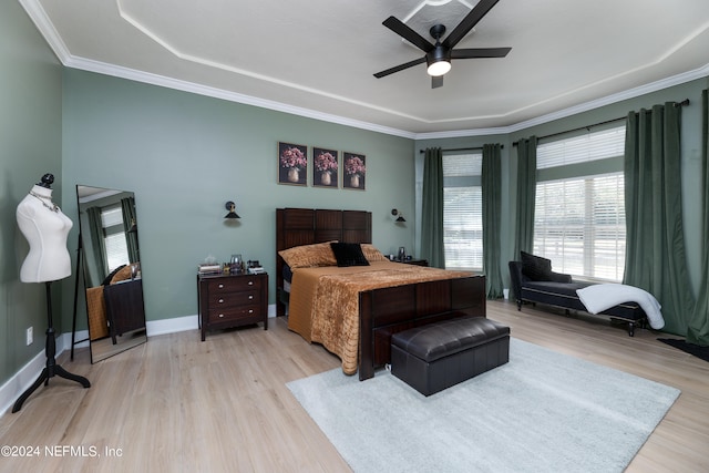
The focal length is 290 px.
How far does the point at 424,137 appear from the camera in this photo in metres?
5.57

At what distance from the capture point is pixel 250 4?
234 centimetres

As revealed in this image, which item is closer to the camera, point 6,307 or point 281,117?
point 6,307

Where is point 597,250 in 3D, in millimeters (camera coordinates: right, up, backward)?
(3557, -211, -4195)

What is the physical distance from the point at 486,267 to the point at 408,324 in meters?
3.23

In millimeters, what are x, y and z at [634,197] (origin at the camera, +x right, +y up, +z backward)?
(3631, 503, -3723)

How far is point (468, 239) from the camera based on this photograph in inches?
213

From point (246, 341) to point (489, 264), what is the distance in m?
4.20

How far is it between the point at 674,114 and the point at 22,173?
6.55m

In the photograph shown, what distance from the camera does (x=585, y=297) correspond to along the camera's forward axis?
3662 mm

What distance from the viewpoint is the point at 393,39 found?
9.08ft

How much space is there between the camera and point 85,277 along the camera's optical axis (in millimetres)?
2738

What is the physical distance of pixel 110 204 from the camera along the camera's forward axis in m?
3.01

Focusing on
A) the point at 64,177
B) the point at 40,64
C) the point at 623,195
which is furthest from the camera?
the point at 623,195

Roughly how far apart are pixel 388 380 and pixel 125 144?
376 centimetres

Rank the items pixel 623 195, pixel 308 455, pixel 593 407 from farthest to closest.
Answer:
pixel 623 195 > pixel 593 407 > pixel 308 455

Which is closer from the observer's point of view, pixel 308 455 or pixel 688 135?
pixel 308 455

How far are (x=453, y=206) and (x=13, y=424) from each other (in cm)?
574

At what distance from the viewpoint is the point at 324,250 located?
13.1 ft

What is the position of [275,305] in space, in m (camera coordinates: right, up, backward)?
(-1.13, -0.98, -4.11)

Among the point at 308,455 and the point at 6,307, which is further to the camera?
the point at 6,307

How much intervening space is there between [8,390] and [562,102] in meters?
6.62

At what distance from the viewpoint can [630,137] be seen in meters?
3.71
